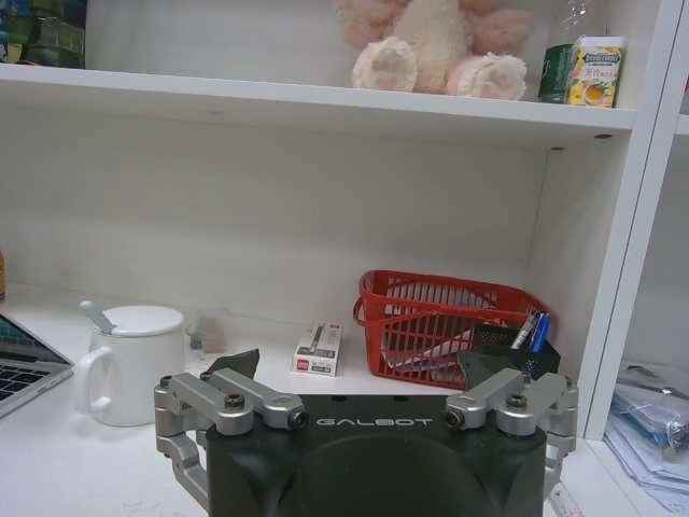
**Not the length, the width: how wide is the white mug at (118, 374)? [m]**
Best guess: 0.099 m.

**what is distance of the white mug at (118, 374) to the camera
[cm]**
Around 38.4 cm.

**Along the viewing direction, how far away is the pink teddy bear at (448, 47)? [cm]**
Close to 50.5 cm.

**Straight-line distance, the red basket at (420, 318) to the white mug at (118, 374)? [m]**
Roughly 0.330 m in a straight line.

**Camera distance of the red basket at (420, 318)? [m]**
About 0.517 m.

